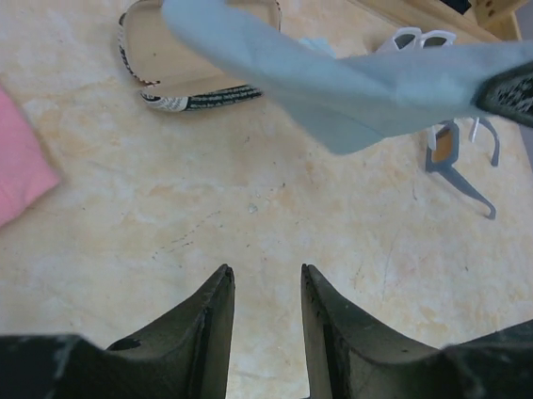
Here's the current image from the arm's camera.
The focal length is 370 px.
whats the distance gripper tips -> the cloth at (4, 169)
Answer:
About 0.175 m.
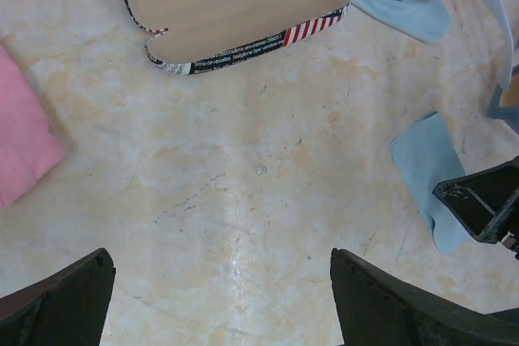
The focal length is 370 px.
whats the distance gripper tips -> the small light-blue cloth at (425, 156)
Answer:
About 0.305 m.
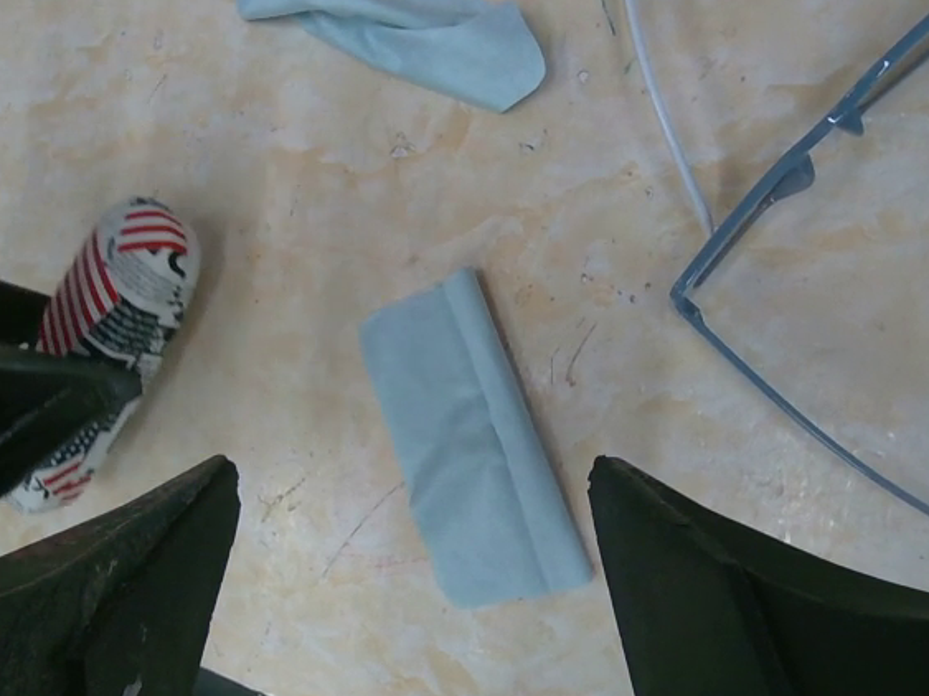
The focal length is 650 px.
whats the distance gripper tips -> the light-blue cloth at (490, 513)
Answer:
About 0.132 m.
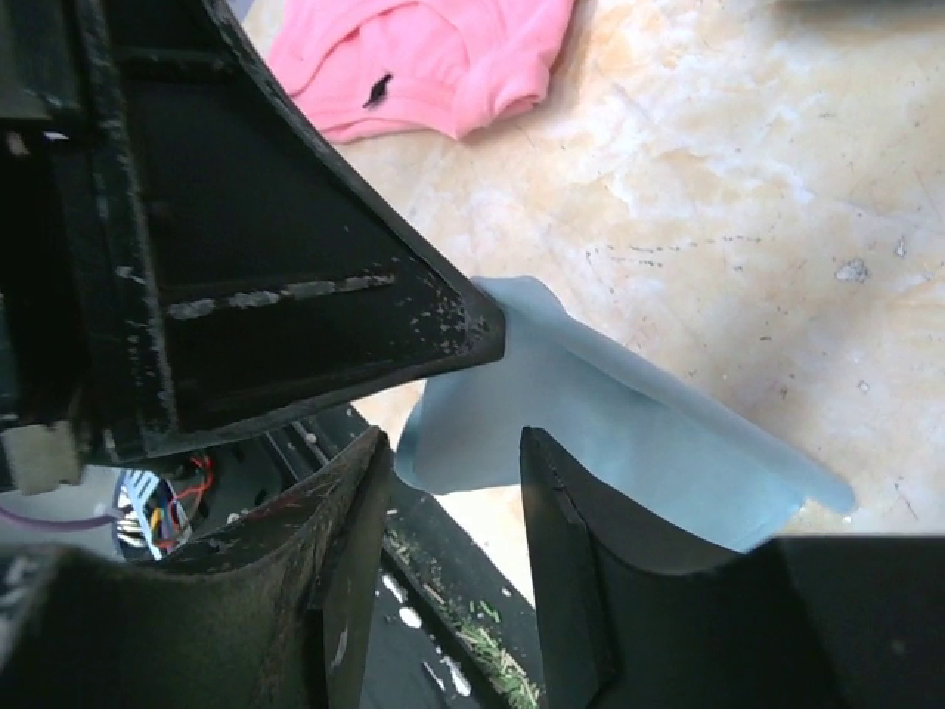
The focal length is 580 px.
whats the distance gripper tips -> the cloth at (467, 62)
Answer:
About 0.223 m.
